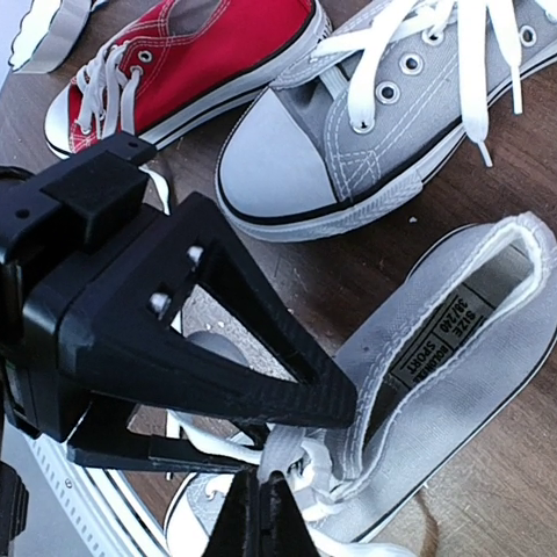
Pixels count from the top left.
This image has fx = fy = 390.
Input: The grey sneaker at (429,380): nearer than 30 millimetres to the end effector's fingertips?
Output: Nope
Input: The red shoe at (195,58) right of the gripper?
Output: Nope
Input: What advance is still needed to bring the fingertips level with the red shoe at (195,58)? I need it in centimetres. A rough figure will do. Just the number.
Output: 17
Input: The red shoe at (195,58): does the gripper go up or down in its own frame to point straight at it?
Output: up
